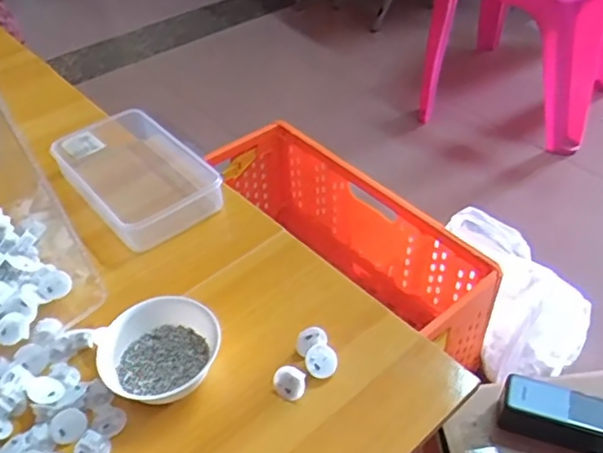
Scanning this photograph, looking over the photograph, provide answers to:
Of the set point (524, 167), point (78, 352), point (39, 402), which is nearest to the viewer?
point (39, 402)

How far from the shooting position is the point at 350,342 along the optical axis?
25.43 inches

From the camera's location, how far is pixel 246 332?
2.124 feet

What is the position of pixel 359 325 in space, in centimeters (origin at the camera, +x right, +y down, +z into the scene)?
(6.3, 10.9, 65.8)

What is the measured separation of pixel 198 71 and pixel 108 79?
27.9 cm

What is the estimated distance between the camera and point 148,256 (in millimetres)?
737

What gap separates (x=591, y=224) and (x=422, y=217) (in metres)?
0.496

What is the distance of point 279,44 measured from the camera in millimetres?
1875

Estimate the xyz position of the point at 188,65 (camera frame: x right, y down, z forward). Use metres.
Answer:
(-0.352, -0.499, 1.867)

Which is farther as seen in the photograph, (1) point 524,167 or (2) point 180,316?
(1) point 524,167

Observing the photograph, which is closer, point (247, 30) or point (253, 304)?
point (253, 304)

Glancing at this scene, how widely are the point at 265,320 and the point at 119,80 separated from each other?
1435 mm

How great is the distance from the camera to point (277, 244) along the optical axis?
722 millimetres

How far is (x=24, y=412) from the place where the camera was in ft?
1.868

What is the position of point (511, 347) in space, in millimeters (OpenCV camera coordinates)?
(333, 191, 953)

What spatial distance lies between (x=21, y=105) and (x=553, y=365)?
999 millimetres

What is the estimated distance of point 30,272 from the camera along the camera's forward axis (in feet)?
2.164

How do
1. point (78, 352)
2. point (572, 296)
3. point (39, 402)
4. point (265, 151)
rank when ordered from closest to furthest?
point (39, 402) < point (78, 352) < point (572, 296) < point (265, 151)

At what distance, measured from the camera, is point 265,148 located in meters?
1.251

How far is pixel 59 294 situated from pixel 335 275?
0.308m

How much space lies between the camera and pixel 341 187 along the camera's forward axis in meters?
1.158

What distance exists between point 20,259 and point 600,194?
110.0cm

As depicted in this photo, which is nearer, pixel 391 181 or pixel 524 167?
pixel 524 167
